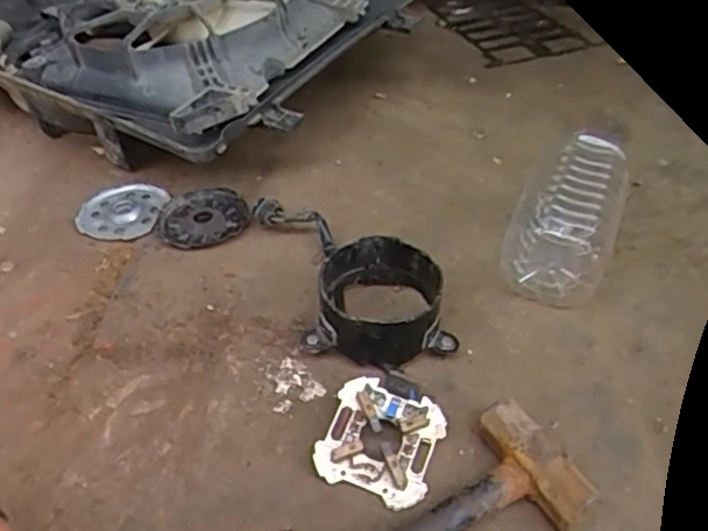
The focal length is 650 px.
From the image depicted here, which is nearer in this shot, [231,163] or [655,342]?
[655,342]

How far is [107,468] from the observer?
0.526 m

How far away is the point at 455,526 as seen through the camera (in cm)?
45.1

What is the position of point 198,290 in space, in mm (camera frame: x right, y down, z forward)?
(-163, 26, 681)

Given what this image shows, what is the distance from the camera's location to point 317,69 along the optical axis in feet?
2.679

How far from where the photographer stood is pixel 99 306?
671 millimetres

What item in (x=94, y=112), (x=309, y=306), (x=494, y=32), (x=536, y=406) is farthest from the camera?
(x=494, y=32)

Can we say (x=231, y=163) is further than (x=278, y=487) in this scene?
Yes

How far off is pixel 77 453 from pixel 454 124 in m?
0.606

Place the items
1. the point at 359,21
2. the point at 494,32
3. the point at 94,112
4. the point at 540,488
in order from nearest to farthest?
the point at 540,488
the point at 94,112
the point at 359,21
the point at 494,32

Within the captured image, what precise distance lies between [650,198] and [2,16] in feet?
3.446

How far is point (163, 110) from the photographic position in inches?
31.11

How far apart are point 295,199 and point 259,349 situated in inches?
9.67

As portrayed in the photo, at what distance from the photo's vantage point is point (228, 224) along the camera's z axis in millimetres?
750

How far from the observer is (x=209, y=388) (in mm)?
582

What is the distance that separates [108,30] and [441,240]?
61.4 centimetres

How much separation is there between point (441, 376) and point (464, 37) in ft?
2.260

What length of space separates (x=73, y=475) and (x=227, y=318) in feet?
0.636

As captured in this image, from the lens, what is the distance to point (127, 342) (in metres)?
0.630

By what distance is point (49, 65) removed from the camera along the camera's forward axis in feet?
2.961

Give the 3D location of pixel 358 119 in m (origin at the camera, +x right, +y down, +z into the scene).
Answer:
(0.006, -0.200, 0.892)

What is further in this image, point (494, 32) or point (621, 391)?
point (494, 32)

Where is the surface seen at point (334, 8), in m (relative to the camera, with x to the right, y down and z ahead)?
(-0.027, -0.361, 0.916)
